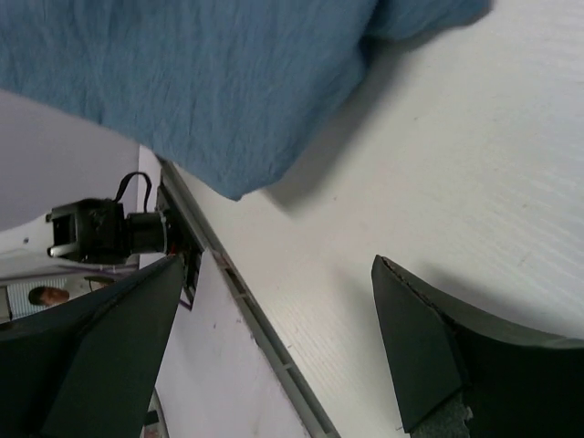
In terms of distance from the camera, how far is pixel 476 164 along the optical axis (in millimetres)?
145

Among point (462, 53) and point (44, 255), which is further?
point (44, 255)

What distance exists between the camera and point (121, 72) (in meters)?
0.190

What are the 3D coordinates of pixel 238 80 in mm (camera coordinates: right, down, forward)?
(-27, -72, 178)

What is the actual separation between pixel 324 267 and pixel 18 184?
2.341ft

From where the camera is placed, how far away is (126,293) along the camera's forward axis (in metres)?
0.100

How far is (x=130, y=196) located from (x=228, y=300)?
0.542 metres

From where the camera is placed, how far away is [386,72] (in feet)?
0.602

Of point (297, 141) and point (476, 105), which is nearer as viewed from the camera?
point (476, 105)

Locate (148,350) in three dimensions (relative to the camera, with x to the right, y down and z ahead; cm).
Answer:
(-4.6, 4.1, 11.4)

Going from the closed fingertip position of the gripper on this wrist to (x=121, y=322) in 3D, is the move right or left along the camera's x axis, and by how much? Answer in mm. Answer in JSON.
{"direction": "left", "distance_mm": 40}

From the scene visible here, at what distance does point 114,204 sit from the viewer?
1.558ft

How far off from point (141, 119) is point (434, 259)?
176 millimetres

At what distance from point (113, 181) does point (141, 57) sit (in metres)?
0.657

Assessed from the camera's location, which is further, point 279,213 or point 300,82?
point 279,213

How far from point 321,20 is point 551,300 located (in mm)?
140

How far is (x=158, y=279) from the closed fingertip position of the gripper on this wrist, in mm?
48

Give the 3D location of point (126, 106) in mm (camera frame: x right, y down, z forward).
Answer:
(-95, -67, 202)

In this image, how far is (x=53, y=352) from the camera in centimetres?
6.9

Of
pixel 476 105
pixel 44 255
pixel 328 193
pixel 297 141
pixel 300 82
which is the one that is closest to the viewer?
pixel 476 105

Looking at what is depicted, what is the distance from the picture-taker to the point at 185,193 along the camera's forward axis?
0.505 m

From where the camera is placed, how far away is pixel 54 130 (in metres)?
0.668

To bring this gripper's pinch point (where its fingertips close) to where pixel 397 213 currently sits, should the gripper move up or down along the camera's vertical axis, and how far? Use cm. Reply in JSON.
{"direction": "up", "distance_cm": 2.2}

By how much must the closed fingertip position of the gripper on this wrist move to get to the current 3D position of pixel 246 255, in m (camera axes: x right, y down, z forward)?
(-0.037, 0.013, 0.189)

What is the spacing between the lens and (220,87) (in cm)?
18.3

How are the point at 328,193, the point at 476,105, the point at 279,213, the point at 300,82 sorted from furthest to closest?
the point at 279,213
the point at 328,193
the point at 300,82
the point at 476,105

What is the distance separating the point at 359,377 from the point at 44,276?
2.561ft
